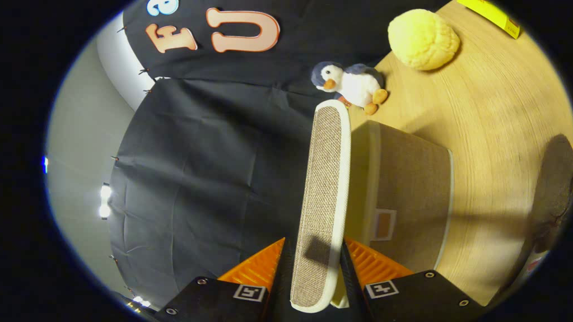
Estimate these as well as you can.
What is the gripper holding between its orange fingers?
The beige, fabric-covered lid or panel with a pale edge
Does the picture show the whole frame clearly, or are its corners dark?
The corners are dark
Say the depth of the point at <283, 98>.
0.967 m
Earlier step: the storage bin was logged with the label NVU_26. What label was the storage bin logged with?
NVU_26
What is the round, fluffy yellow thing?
It is a fuzzy yellow ball that looks like a soft toy or pom-pom.
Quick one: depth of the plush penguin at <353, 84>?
0.435 m
